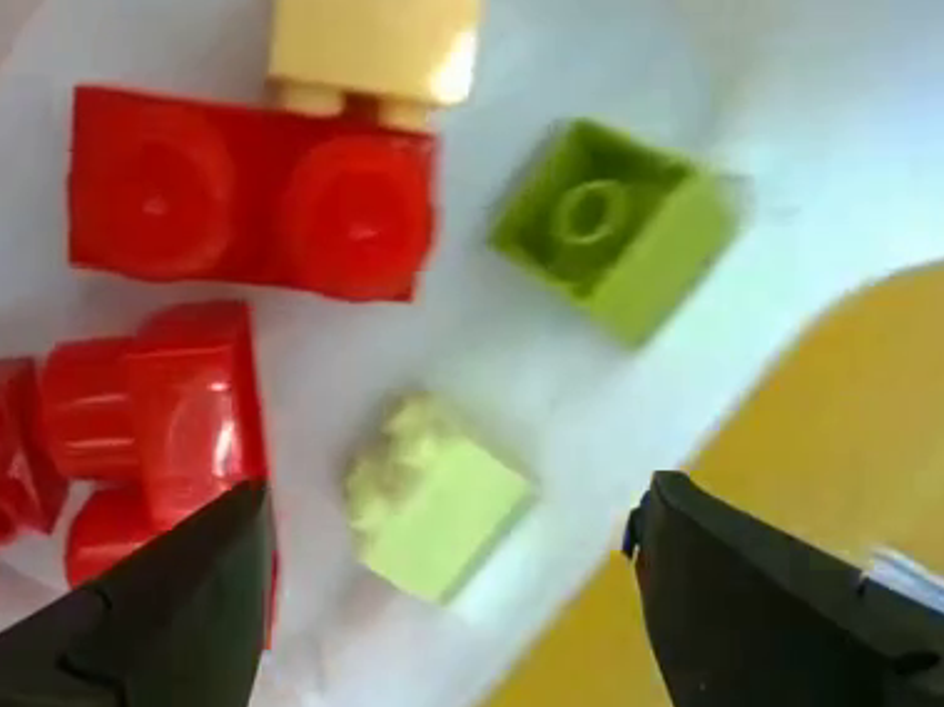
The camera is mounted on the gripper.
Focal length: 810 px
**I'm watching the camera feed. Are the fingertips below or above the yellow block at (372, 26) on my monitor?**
Below.

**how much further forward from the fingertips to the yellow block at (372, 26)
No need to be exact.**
Around 38 millimetres.

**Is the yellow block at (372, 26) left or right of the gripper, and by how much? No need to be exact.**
Left by 11 millimetres.

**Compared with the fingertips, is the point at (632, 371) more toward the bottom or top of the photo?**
Top.

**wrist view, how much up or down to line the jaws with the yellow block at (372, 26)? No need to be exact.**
Up by 63 millimetres.

